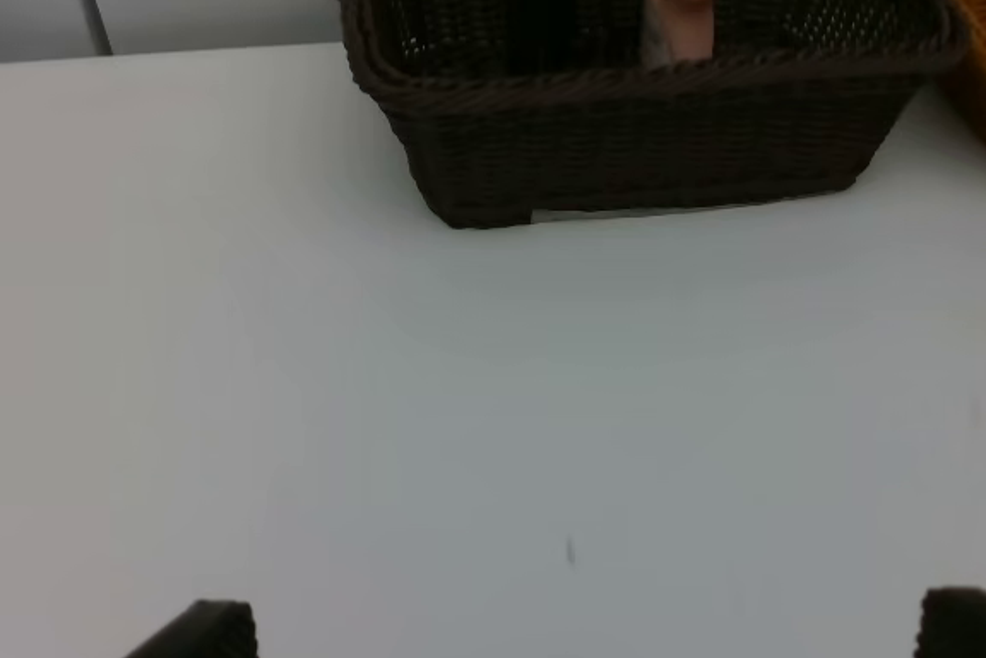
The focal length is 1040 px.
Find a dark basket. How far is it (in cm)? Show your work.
Pixel: (651, 129)
Opposite edges: (365, 93), (914, 93)
Size in pixels = 914 − 365 = 549 px
Real size ≈ 26.2 cm
Distance = focal length × real size ÷ size in pixels = 1040 × 26.2 ÷ 549 = 49.6 cm
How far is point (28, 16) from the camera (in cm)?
65.2
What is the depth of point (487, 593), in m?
0.413
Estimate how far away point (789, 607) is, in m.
0.414
